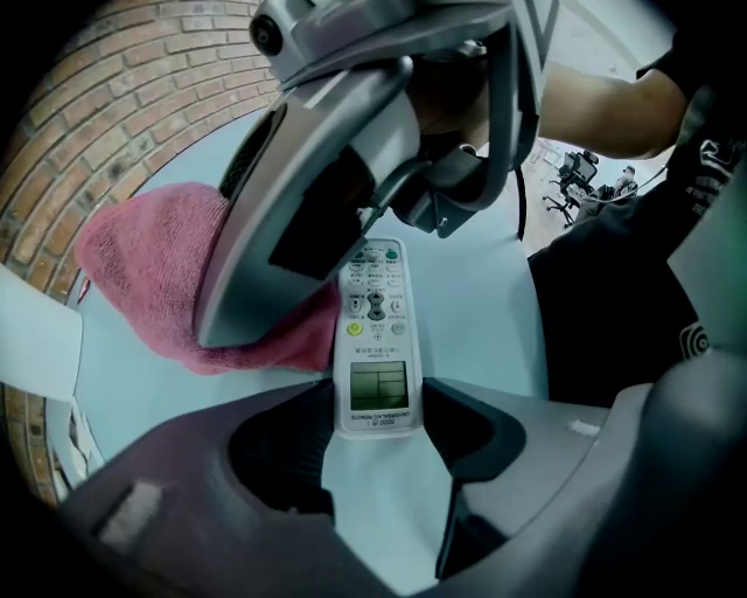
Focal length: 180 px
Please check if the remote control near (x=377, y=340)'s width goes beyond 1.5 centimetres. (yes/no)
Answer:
Yes
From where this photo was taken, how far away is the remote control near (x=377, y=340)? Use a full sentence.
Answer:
The z-distance from the camera to the remote control near (x=377, y=340) is 0.077 metres.
